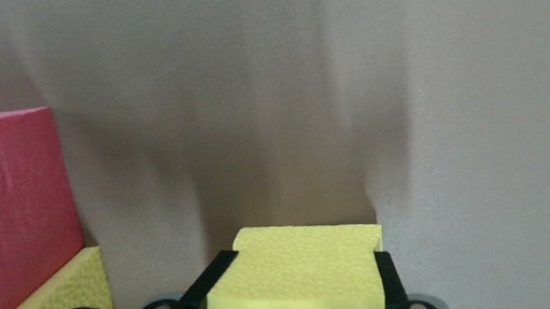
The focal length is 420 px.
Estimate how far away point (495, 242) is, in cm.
18.3
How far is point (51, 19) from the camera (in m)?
0.154
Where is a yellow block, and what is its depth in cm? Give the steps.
Position in the image: (298, 308)
Endpoints: (208, 304), (383, 304)
Apparent size = 383 - 208 = 175 px
Physical size ≈ 5.1 cm
Depth = focal length × physical size / apparent size = 420 × 5.1 / 175 = 12.2 cm
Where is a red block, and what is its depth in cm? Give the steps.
Position in the image: (30, 226)
Endpoints: (32, 110), (32, 292)
Apparent size = 292 - 110 = 182 px
Physical size ≈ 6.3 cm
Depth = focal length × physical size / apparent size = 420 × 6.3 / 182 = 14.5 cm
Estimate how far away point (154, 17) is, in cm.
15.7
